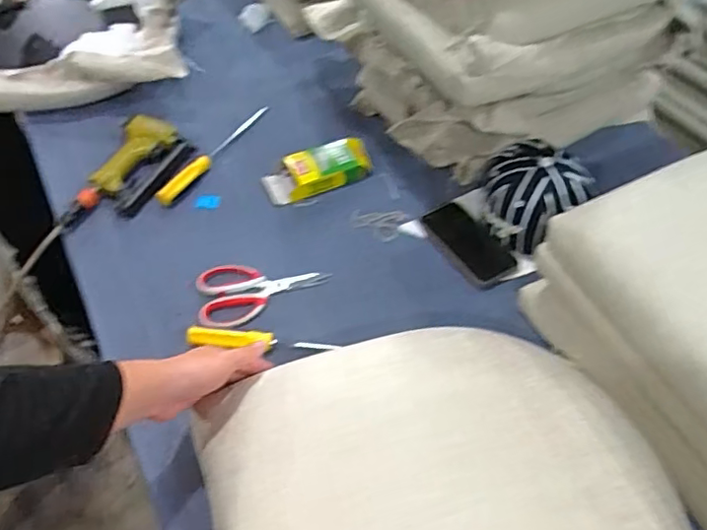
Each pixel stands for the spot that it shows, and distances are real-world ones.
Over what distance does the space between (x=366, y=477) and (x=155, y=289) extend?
46.4cm

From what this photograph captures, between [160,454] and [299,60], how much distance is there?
0.850 m

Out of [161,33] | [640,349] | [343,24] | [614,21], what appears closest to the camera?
[640,349]

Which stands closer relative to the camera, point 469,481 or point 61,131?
point 469,481

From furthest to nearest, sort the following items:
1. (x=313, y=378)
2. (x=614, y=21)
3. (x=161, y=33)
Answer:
(x=161, y=33), (x=614, y=21), (x=313, y=378)

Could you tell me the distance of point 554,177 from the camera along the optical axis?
0.811 m

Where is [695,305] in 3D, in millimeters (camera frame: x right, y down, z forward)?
(330, 39, 558)

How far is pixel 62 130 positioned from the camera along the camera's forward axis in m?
1.134

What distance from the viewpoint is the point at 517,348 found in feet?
2.240

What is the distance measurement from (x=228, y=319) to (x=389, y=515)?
36.4 centimetres

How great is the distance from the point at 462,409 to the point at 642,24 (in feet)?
1.884

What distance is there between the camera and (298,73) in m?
1.197

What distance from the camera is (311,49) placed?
121.9cm

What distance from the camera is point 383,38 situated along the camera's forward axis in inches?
38.60

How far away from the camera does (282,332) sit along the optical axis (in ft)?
2.624

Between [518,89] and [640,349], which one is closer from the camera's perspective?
[640,349]

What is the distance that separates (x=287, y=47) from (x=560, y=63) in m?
0.668

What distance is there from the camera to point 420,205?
0.926 m

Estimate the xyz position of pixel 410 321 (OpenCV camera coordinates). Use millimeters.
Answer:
(82, 81, 825)

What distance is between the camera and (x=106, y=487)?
1444 millimetres

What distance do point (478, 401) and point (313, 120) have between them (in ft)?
2.172

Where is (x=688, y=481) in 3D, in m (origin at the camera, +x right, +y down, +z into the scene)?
(0.344, 0.222, 0.593)

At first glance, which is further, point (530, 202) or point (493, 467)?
point (530, 202)
